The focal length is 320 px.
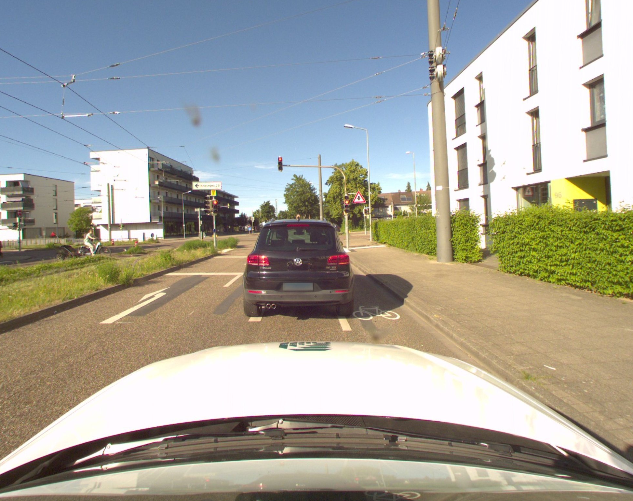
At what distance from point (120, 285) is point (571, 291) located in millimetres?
9740

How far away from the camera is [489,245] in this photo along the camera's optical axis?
8.83 m

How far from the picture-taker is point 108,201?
5417cm

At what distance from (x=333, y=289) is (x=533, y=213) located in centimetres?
521

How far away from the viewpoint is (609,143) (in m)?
9.06

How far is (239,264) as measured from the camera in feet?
40.8

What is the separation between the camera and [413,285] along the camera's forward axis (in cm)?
743

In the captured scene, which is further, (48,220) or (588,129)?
(48,220)

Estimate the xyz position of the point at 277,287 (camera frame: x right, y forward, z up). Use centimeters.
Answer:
(-62, 487, -55)

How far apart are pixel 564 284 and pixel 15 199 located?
259 feet

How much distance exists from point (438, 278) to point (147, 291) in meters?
7.15

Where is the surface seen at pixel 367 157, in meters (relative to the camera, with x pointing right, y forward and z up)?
(3.69, 23.16, 6.86)

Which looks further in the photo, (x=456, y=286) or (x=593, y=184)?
(x=593, y=184)

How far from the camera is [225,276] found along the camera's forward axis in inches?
380

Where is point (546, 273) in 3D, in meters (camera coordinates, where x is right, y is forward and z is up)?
(4.95, 7.18, -0.46)

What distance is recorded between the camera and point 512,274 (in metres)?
8.11

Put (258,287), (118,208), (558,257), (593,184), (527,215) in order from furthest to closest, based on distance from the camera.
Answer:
1. (118,208)
2. (593,184)
3. (527,215)
4. (558,257)
5. (258,287)

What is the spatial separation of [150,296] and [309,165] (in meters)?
14.2

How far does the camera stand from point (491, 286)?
691 cm

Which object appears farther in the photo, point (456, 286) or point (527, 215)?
point (527, 215)

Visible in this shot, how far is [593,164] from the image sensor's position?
9.60m

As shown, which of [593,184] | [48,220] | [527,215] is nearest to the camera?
[527,215]

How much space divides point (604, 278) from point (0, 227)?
81.6 metres
